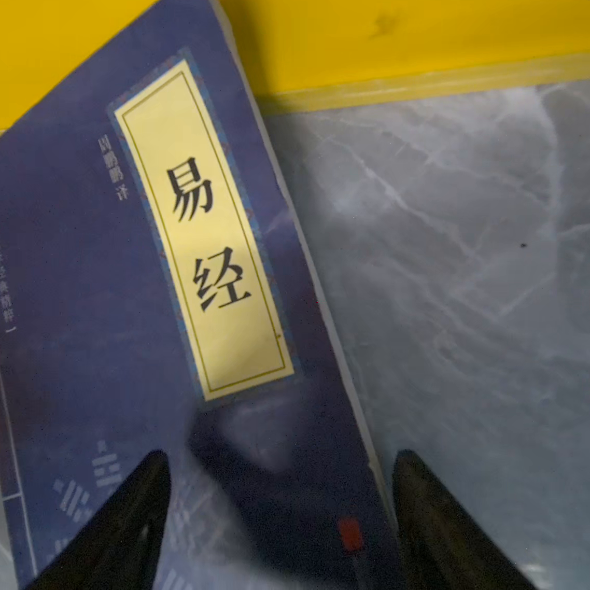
Which should a helper touch first if told to work through the objects from right to left in this photo, the book or the yellow base strip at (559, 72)? The yellow base strip.
Which vertical edge of the picture, right or left, is nearest to the book? Left.
Should a rope on the yellow base strip be pulled rightwards to centre it in the frame? No.
If you index the photo as a matrix with rows counted from the top, does the book sit in an earlier row than the yellow base strip? No.
Using screen coordinates where y increases downward, is the dy needed to move a cursor from the yellow base strip to the book negative or positive? Positive.
